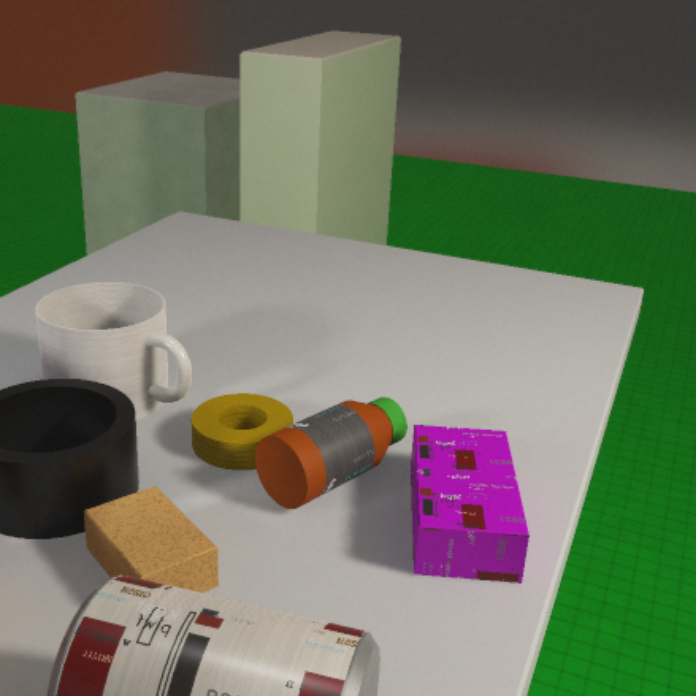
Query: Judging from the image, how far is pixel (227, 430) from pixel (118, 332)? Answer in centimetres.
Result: 9
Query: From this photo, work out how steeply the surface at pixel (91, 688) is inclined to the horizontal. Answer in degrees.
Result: 52
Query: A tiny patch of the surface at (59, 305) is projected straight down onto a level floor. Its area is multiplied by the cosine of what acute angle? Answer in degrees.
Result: 90
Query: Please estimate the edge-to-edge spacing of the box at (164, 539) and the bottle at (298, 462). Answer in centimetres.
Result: 6
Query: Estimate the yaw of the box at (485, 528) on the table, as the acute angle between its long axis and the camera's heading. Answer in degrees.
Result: 1
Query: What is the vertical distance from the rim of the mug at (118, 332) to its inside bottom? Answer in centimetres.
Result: 7
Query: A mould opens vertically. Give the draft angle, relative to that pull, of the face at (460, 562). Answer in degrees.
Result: 0
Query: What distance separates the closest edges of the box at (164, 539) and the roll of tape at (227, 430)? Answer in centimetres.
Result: 7
